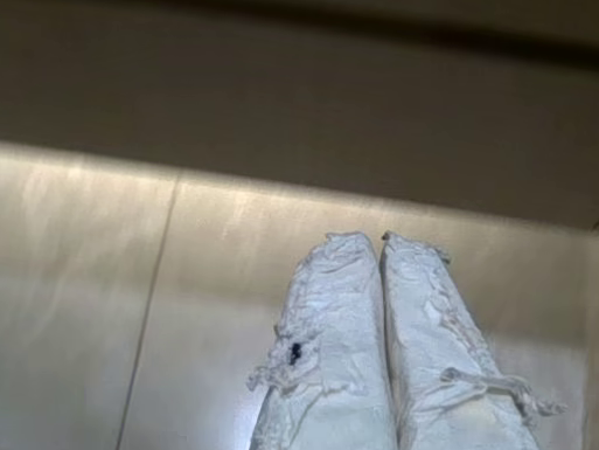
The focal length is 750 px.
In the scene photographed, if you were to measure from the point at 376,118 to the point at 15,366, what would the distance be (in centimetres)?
53.1

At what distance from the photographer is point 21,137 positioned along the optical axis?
0.742m

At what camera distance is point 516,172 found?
0.659 metres

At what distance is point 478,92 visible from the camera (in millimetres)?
562

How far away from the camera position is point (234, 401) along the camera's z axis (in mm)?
846

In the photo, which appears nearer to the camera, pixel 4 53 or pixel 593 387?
pixel 4 53

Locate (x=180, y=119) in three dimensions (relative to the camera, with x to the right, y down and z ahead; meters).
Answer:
(-0.104, -0.091, 0.665)

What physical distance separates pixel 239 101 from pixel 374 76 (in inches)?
4.60

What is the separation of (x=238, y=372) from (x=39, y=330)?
24.4 cm

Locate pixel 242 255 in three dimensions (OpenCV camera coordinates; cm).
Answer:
(-7.1, 3.8, 91.7)

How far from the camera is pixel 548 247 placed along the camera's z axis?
939 millimetres

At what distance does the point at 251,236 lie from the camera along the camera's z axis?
0.927 meters

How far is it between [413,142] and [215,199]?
371 mm

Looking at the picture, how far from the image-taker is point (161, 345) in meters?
0.872

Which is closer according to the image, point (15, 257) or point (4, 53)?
point (4, 53)

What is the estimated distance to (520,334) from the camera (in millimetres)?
890

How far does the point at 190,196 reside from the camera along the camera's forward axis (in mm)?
949

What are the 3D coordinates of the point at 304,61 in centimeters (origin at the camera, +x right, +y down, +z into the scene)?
(0.3, -11.8, 55.8)

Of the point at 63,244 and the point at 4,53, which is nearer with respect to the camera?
the point at 4,53

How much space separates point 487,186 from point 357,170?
12.0cm

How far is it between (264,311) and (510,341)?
0.300m
